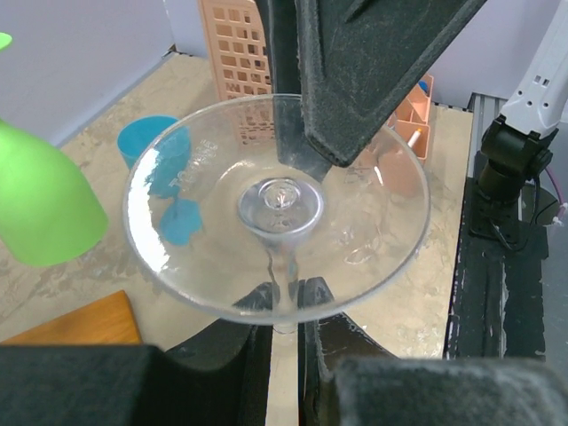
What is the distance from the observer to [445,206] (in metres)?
0.591

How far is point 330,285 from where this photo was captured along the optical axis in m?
0.075

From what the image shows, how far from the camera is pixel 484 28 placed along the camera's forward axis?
26.97 inches

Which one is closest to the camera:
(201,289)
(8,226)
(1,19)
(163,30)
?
(201,289)

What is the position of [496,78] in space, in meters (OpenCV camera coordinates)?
(0.433, -0.274, 0.741)

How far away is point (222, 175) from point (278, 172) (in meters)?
0.014

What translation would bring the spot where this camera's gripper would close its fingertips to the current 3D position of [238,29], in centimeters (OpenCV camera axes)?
(-6.1, -25.7, 33.9)

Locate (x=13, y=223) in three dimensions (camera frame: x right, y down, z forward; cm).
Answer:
(-20.9, 0.8, 31.1)

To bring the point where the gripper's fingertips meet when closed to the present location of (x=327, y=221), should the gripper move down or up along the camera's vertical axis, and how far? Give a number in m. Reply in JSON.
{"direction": "up", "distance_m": 0.024}

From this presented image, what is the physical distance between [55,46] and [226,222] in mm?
782

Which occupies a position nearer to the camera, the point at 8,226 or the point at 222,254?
the point at 222,254

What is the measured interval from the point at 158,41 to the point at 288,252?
1000 millimetres

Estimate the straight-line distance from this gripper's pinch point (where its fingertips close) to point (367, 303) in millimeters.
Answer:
367

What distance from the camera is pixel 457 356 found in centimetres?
43.5

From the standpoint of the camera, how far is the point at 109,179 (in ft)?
2.165

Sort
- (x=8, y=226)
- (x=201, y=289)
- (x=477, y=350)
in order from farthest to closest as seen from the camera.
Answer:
(x=477, y=350)
(x=8, y=226)
(x=201, y=289)

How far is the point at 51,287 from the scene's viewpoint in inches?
20.66

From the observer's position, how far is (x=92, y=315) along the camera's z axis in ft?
1.555

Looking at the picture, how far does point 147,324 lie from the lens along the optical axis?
1.587 ft

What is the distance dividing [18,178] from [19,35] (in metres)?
0.486

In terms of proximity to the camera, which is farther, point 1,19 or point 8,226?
point 1,19

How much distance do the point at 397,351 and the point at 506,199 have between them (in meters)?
0.304

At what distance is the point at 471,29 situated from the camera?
2.280ft

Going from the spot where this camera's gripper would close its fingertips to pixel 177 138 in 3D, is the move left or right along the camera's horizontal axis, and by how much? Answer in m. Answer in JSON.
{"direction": "left", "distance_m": 0.031}

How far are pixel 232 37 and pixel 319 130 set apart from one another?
1.527ft

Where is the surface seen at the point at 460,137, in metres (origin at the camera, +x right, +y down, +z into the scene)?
(0.339, -0.146, 0.706)
